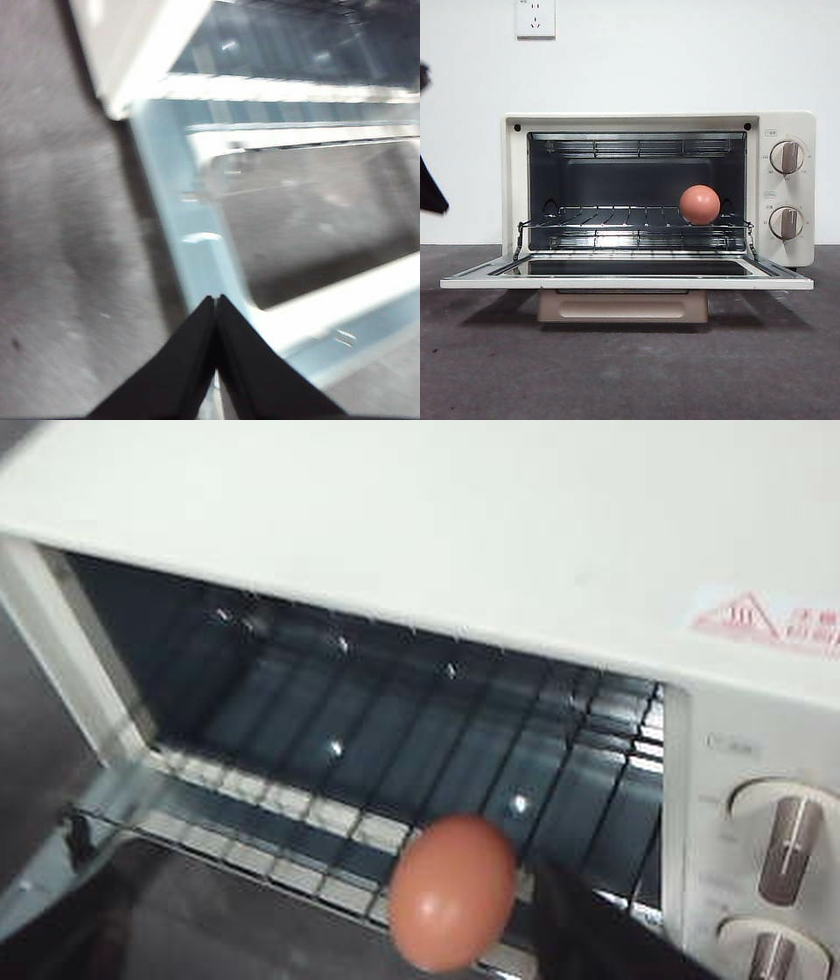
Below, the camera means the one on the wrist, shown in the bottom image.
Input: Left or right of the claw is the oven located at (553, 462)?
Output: right
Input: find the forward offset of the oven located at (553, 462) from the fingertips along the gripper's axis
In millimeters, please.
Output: about 242 mm
